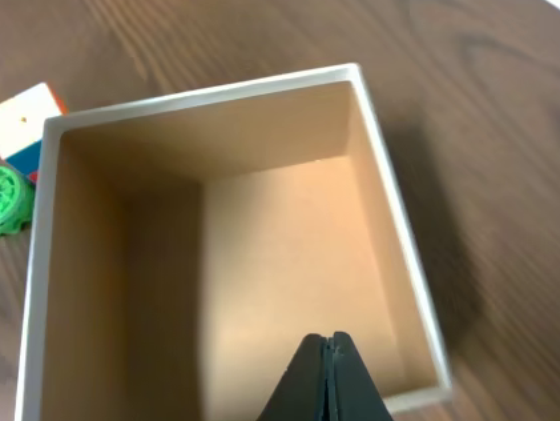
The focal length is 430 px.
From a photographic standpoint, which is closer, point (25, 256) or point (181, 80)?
point (25, 256)

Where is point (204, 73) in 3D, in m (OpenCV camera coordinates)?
(-0.067, -0.123, 0.397)

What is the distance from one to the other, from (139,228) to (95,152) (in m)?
0.075

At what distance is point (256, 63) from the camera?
1.298 feet

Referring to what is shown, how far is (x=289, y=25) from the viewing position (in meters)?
0.412

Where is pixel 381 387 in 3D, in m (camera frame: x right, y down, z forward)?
(0.065, 0.114, 0.273)

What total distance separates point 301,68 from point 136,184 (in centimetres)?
17.5

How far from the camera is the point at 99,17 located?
0.441 m

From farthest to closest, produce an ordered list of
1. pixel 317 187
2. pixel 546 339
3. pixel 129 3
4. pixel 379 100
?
pixel 129 3 > pixel 379 100 > pixel 317 187 > pixel 546 339

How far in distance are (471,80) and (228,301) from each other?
275mm

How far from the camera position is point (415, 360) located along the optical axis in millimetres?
235

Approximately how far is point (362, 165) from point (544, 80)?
0.206 meters

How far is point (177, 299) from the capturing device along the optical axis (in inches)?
12.34

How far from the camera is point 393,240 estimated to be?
23.3 cm

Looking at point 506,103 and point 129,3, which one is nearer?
point 506,103

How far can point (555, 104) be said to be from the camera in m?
0.343

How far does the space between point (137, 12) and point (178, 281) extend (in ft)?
0.927

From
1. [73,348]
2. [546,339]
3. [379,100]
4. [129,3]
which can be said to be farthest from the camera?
[129,3]

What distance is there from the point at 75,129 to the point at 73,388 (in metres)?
0.142

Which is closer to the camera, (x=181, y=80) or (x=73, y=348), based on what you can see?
(x=73, y=348)

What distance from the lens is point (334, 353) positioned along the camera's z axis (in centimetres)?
8.0

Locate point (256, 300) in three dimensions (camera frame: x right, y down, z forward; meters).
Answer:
(-0.016, 0.063, 0.306)

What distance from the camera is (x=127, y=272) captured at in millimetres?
326
